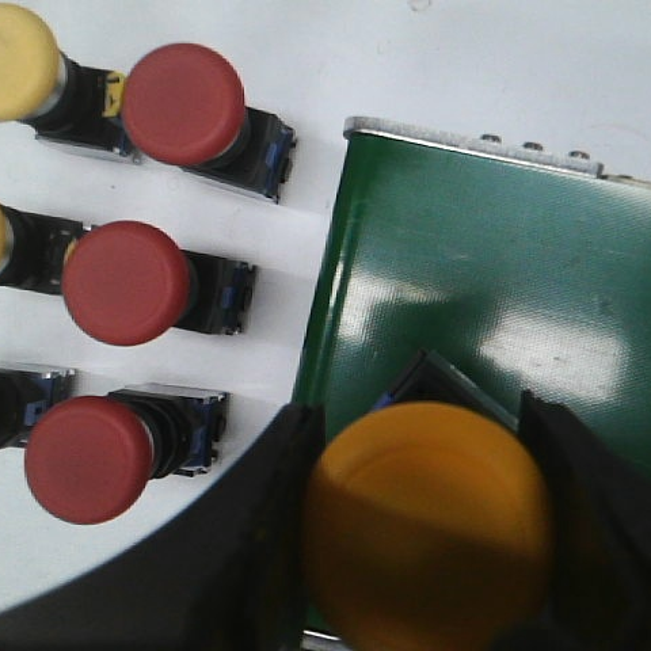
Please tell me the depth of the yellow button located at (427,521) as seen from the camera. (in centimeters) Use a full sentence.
Seen from the camera, the yellow button located at (427,521) lies at a depth of 9.9 cm.
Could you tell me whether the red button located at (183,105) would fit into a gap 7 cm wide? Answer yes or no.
yes
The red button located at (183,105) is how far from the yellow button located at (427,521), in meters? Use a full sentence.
The yellow button located at (427,521) and the red button located at (183,105) are 0.156 m apart.
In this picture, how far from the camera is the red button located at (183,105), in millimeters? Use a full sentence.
Seen from the camera, the red button located at (183,105) lies at a depth of 203 mm.
